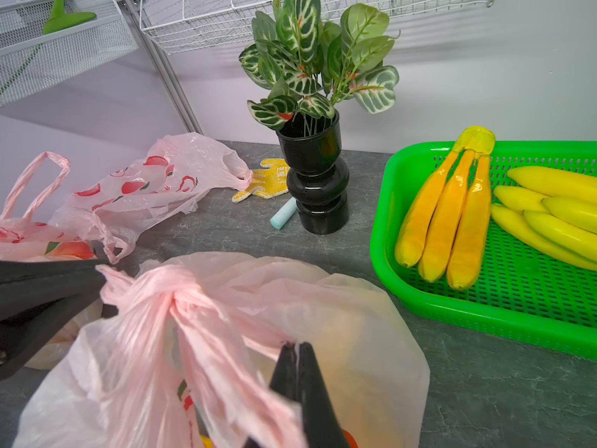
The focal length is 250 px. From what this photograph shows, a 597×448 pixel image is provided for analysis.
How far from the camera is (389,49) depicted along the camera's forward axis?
24.9 centimetres

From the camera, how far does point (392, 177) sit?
0.37 meters

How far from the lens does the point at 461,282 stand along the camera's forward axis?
284 millimetres

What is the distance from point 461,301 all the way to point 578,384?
0.15 metres

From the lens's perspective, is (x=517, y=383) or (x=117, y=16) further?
(x=117, y=16)

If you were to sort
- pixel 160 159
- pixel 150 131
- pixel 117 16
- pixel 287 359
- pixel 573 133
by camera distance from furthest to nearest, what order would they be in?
1. pixel 150 131
2. pixel 160 159
3. pixel 117 16
4. pixel 573 133
5. pixel 287 359

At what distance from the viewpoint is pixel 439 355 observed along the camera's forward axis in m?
0.30

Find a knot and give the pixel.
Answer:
(182, 289)

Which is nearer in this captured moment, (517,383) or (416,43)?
(517,383)

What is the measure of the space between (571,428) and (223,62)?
810 millimetres

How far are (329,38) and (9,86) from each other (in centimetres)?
48.3

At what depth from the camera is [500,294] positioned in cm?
32.3

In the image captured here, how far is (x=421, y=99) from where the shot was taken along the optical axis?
49.1 centimetres

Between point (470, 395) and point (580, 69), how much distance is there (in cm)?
45.4

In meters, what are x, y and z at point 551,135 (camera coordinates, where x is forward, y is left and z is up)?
(0.436, -0.437, 0.143)

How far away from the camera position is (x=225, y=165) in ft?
1.87

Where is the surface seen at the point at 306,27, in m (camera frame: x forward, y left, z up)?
(0.232, -0.007, 0.172)

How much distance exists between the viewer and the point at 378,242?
29.9cm
